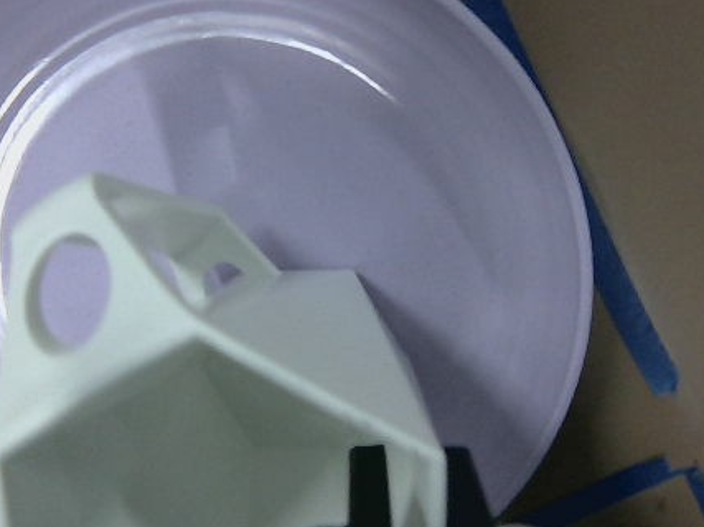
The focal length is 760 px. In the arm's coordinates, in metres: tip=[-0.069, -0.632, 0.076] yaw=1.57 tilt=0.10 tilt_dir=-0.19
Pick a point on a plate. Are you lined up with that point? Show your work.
Plate: pixel (253, 65)
Spot straight below the gripper: (417, 485)
Gap right in the picture ≈ -0.043 m
Gap up in the picture ≈ 0.087 m
Picture right, in the arm's axes = (cos(yaw), sin(yaw)) = (cos(1.57), sin(1.57)) = (0.001, 1.000)
Picture up, in the arm's axes = (-sin(yaw), cos(yaw)) = (-1.000, 0.001)
Move = gap right × picture right + gap up × picture up = -0.043 × (0.001, 1.000) + 0.087 × (-1.000, 0.001) = (-0.087, -0.043) m
Target = tip + move = (-0.069, -0.632) + (-0.087, -0.043) = (-0.156, -0.675) m
Distance to move = √((-0.087)² + (-0.043)²) = 0.097 m
Lined up (within 0.02 m)? 0.097 ≥ 0.02, so no
